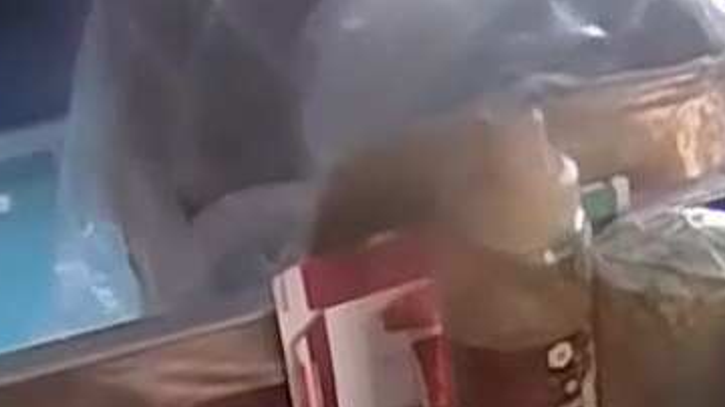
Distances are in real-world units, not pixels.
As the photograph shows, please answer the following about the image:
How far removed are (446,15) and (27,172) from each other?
1896 mm

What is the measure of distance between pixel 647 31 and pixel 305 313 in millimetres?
316

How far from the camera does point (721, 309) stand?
734 mm

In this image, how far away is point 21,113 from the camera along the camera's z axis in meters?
2.78

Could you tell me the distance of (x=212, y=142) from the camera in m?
1.26

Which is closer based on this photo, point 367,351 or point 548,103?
point 367,351

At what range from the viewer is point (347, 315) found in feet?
2.55

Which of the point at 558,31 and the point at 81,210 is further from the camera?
the point at 81,210

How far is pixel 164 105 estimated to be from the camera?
1.29 m

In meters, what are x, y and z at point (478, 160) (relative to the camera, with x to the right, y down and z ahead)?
(0.059, -0.022, 0.725)

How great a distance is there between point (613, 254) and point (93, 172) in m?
0.79

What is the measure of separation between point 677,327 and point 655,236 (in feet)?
0.19

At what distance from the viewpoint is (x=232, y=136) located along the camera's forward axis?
4.043ft

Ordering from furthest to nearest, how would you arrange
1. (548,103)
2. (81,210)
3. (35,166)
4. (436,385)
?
(35,166) → (81,210) → (548,103) → (436,385)

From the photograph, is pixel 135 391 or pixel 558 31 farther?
pixel 558 31

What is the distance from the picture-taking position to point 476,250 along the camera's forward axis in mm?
736

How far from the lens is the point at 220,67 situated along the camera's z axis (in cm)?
121.0

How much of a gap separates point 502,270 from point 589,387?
0.275ft

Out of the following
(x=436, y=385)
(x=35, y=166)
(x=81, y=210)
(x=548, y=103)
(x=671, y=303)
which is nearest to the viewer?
(x=671, y=303)

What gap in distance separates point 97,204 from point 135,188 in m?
0.08

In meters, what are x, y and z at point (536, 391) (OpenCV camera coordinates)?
(0.094, 0.101, 0.763)

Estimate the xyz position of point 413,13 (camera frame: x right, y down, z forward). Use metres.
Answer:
(0.037, -0.138, 1.040)

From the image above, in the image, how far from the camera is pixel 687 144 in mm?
936
